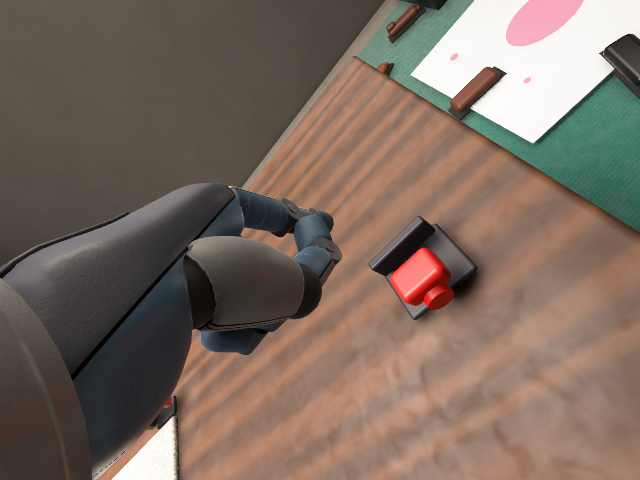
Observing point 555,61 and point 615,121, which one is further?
point 555,61

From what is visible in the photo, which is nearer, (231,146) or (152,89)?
(152,89)

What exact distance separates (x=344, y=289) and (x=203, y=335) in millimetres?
341

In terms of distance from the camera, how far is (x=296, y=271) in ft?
0.327

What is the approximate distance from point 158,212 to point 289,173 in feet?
1.895

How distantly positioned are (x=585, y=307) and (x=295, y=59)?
2.140 metres

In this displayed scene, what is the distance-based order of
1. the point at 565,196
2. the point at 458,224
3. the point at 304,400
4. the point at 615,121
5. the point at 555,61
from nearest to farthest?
the point at 565,196
the point at 458,224
the point at 304,400
the point at 615,121
the point at 555,61

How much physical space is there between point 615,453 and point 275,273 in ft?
0.937

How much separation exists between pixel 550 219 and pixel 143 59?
2098 mm

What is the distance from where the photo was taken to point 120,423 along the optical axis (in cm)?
5.6

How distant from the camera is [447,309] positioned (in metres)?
0.338

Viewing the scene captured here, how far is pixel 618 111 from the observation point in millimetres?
920

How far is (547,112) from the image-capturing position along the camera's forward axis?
1.039 metres

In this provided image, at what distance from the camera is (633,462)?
0.217 m

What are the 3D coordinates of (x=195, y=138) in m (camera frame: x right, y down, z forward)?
(-0.803, -0.655, 2.128)

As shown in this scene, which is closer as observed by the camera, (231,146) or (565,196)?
(565,196)

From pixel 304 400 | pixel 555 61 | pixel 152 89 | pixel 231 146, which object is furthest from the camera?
pixel 231 146

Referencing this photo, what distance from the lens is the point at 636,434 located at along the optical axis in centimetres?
22.0

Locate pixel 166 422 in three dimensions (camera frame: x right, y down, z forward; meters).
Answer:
(-0.296, 0.352, 0.636)

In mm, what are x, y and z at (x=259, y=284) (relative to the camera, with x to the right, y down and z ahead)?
(-16, 12, 85)

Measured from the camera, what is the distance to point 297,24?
190.6 cm

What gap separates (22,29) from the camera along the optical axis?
1.543 meters

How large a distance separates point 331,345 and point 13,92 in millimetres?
2198
